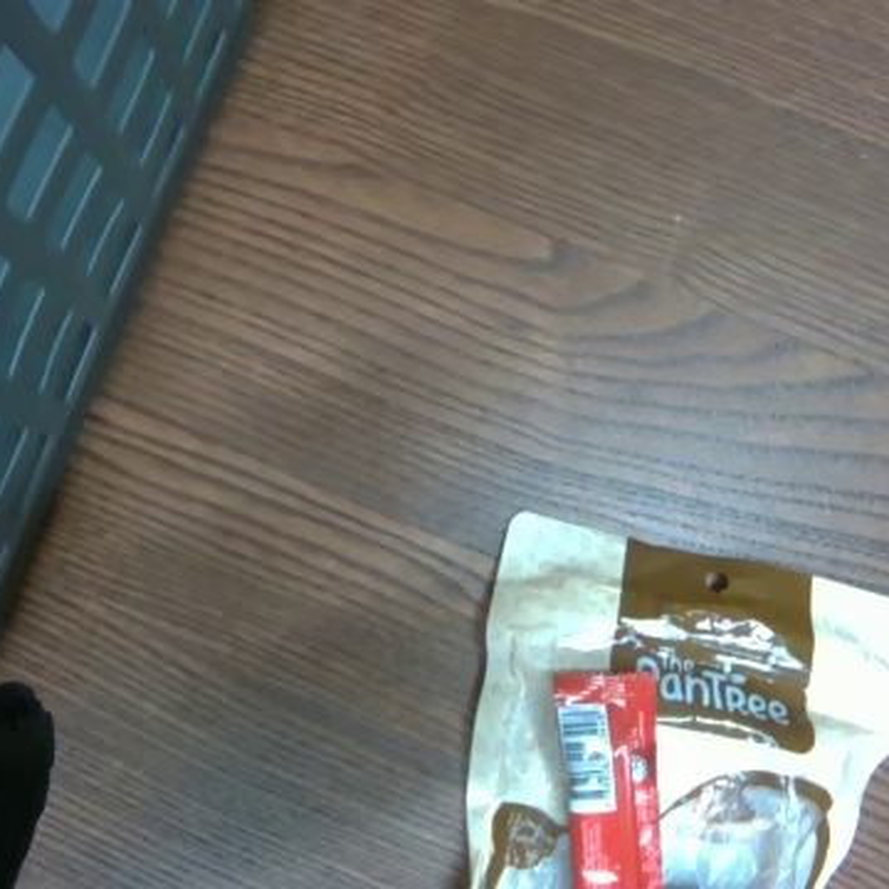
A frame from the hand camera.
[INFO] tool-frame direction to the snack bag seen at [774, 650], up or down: down
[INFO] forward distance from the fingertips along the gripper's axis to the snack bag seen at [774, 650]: 14.7cm
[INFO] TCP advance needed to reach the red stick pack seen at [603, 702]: 12.7cm
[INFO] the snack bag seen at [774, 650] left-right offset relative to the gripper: 10.8cm to the right
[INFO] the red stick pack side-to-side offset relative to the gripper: 4.6cm to the right
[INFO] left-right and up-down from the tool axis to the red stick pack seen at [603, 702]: 4.6cm to the right, 11.7cm down
